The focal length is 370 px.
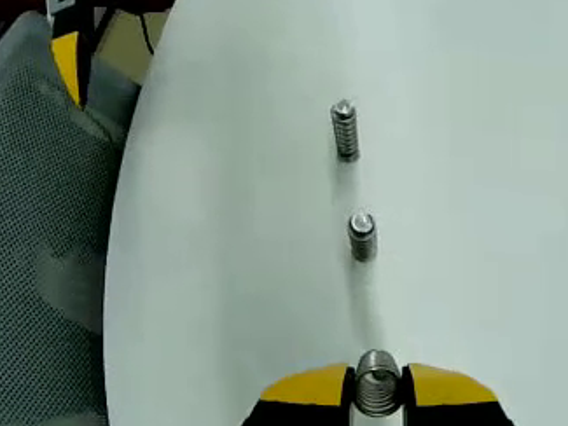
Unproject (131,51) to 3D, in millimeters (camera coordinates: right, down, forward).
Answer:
(-795, -757, 1590)

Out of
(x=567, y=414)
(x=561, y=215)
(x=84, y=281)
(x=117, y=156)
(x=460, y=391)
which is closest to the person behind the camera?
(x=460, y=391)

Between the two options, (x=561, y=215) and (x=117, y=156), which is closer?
(x=561, y=215)

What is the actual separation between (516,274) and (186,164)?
268 mm

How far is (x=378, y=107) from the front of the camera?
282 mm

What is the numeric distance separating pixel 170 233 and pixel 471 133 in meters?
0.248

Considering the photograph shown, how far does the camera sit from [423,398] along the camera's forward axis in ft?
0.265

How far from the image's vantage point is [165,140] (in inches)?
12.49

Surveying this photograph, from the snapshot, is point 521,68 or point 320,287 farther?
point 521,68

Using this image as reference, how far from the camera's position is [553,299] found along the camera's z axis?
0.646ft

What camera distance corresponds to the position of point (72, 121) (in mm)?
312

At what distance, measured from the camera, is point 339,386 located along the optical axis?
93 millimetres

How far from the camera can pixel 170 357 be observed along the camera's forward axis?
9.71 inches

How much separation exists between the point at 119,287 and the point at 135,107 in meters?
0.190

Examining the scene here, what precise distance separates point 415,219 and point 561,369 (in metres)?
0.152

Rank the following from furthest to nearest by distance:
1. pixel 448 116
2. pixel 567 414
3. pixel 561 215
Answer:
pixel 448 116 > pixel 561 215 > pixel 567 414

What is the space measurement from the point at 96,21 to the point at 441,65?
2.026 m

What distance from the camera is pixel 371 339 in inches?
8.69

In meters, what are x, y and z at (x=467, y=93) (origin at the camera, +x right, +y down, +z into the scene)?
(0.150, -0.102, 0.269)

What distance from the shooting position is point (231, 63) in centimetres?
33.5

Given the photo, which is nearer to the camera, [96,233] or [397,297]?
[397,297]

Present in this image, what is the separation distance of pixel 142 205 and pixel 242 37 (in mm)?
192

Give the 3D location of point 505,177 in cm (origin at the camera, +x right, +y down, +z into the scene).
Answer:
(16.3, -2.6, 23.6)
